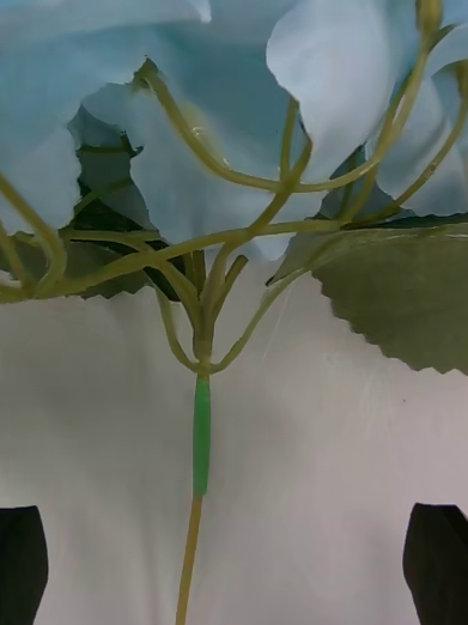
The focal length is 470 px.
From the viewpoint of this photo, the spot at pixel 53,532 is 152 mm away.
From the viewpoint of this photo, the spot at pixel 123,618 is 153 mm away.
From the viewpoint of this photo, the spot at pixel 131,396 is 145 mm away.
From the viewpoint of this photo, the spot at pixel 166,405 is 144 mm away.
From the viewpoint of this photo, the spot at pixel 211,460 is 144 mm away.
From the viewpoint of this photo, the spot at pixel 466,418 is 136 mm away.
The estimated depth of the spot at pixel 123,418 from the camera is 146 mm.
